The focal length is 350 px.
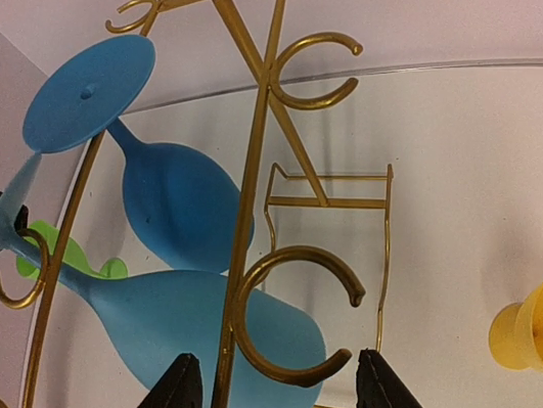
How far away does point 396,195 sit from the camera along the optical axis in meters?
0.425

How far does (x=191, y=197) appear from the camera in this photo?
0.211m

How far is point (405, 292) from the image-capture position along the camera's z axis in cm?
37.4

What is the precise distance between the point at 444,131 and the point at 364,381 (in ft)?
1.421

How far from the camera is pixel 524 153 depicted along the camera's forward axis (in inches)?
14.86

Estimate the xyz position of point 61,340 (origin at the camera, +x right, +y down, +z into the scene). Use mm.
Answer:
(-380, 248, 530)

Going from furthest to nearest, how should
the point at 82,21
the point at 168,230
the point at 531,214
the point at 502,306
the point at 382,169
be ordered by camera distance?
the point at 82,21
the point at 382,169
the point at 531,214
the point at 502,306
the point at 168,230

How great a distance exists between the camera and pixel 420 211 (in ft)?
1.331

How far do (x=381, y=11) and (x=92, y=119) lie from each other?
455 millimetres

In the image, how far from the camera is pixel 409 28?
453 millimetres

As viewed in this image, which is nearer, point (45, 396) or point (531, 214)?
point (531, 214)

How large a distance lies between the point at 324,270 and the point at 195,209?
24.9 cm

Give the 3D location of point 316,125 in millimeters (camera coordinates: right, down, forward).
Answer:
(67, -118, 515)

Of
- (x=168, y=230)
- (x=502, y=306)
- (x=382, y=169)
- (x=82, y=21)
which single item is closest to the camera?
(x=168, y=230)

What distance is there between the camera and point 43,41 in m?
0.531

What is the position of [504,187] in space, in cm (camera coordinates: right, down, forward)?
(29.1, -1.9, 37.3)

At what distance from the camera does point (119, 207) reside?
0.601m

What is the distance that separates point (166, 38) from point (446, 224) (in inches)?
20.20

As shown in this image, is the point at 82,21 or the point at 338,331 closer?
the point at 338,331

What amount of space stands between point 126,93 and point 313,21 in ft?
1.407

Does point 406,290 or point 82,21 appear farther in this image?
point 82,21

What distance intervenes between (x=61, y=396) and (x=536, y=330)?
0.697m

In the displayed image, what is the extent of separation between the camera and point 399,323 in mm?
363
